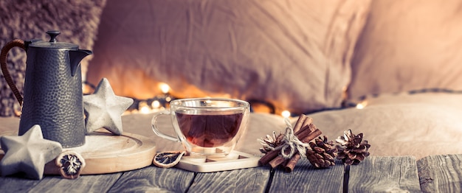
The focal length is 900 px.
(1) What's the as-the-crow-flies distance from pixel (223, 132) to the teapot lid seen at (53, 43)?
Solution: 234 mm.
(2) Could you estimate how far the teapot lid is from the camera?
Solution: 1094 mm.
(3) How far does the pine cone seen at (352, 148) lie from the point of view of this shot?
Solution: 1117 mm.
(4) Say the depth of the dried orange slice seen at (167, 159).
Solution: 1105 mm.
(5) What is the distance between the camera and the cinnamon stick seen at (300, 135)?
Solution: 1130 mm.
(6) Determine the distance from the dried orange slice seen at (167, 159) to the pine cone seen at (352, 148).
Solution: 229 mm.
(7) How far does the cinnamon stick bundle seen at (302, 135) sit from the cinnamon stick seen at (300, 135)?
Solution: 2 mm.
